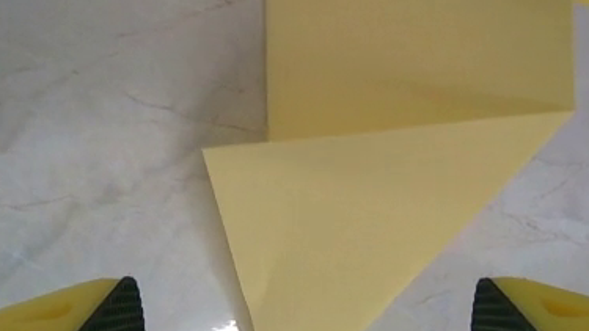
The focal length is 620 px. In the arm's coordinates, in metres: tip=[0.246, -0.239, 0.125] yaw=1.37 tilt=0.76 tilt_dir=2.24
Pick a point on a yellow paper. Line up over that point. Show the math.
Yellow paper: pixel (420, 44)
Spot straight below the gripper: (116, 228)
Error right in the picture ≈ 0.061 m
Error up in the picture ≈ 0.050 m
Picture right, in the arm's axes = (cos(yaw), sin(yaw)) = (cos(1.37), sin(1.37)) = (0.199, 0.980)
Picture up, in the arm's axes = (-sin(yaw), cos(yaw)) = (-0.980, 0.199)
Move = error right · picture right + error up · picture up = 0.061 · (0.199, 0.980) + 0.050 · (-0.980, 0.199) = (-0.037, 0.070) m
Goal = tip + move = (0.246, -0.239) + (-0.037, 0.070) = (0.209, -0.169) m
Length of the move = √((-0.037)² + 0.070²) = 0.079 m
Already lined up (within 0.02 m)? 0.079 ≥ 0.02, so no
